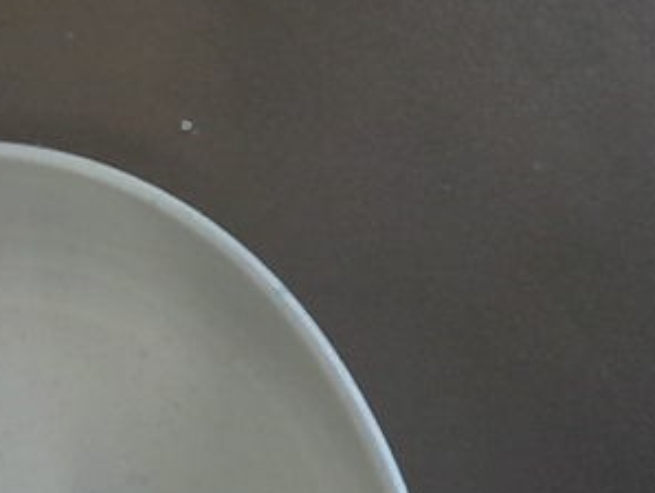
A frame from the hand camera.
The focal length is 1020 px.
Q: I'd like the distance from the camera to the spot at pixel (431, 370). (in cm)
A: 19.2 cm
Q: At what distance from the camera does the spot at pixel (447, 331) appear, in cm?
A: 19.3 cm
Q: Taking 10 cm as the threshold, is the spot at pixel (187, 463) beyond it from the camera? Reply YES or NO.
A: YES
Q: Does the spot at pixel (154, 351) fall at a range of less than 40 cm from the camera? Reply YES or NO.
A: YES
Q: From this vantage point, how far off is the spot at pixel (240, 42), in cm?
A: 21.5 cm
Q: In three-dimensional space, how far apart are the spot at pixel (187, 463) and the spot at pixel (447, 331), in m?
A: 0.057 m
